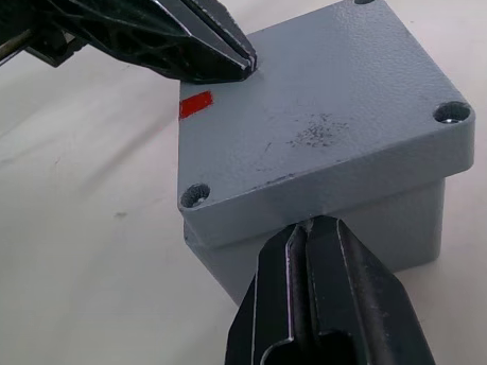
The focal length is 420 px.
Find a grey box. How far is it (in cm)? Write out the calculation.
Position in the image: (348, 127)
Opposite edges: (178, 172), (473, 114)
Size in the image = √((473 − 178)² + (172 − 114)²) = 301 px
True size ≈ 6.8 cm
Depth = focal length × true size ÷ size in the image = 420 × 6.8 ÷ 301 = 9.5 cm
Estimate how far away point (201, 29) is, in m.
0.119
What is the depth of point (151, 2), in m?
0.115
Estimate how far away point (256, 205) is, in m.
0.093
